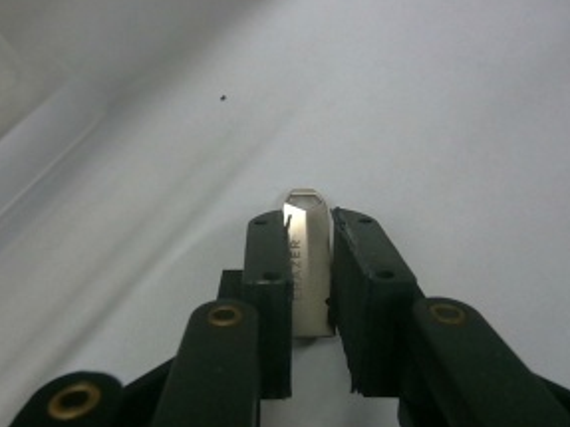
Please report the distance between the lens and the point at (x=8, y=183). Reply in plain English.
The point at (x=8, y=183) appears at a camera distance of 0.113 m.
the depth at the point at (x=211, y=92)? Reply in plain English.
The point at (x=211, y=92) has a depth from the camera of 0.126 m.
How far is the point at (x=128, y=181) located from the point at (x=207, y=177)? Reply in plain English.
Taking depth into account, the point at (x=128, y=181) and the point at (x=207, y=177) are 0.022 m apart.
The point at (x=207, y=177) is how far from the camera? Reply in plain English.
The camera depth at the point at (x=207, y=177) is 0.117 m.
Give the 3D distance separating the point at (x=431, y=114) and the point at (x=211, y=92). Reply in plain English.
A straight line from the point at (x=431, y=114) to the point at (x=211, y=92) would be 0.065 m long.
